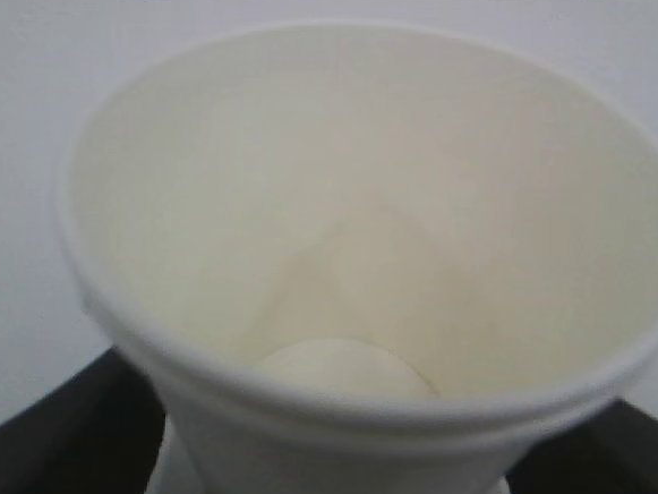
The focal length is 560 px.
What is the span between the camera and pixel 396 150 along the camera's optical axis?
0.344 feet

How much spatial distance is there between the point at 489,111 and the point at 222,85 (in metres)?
0.044

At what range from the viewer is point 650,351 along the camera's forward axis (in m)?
0.156

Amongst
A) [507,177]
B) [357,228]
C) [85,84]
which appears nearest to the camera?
[507,177]

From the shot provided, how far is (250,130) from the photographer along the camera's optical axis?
94mm

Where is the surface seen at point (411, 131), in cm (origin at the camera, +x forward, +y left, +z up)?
(10.1, -1.5, 2.1)

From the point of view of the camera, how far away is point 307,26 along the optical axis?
8.9cm

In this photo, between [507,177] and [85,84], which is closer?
[507,177]

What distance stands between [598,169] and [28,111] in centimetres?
22.6

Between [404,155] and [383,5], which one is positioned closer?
[404,155]

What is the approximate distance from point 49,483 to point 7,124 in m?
0.195

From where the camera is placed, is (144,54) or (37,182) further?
(144,54)

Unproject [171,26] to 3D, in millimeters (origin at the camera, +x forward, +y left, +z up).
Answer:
(294, 85, 118)

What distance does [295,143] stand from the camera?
0.101 m

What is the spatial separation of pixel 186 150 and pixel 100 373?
0.128 feet

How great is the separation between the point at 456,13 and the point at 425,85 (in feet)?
0.866

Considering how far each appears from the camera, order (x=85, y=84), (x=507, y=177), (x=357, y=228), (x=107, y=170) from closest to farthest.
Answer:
(x=107, y=170) < (x=507, y=177) < (x=357, y=228) < (x=85, y=84)

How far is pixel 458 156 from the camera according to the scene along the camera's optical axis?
0.100 metres

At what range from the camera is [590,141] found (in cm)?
7.9

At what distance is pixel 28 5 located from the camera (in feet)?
0.996

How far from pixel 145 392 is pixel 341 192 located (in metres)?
0.052

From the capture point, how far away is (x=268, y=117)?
0.095m

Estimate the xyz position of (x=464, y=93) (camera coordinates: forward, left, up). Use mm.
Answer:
(93, -23, 26)
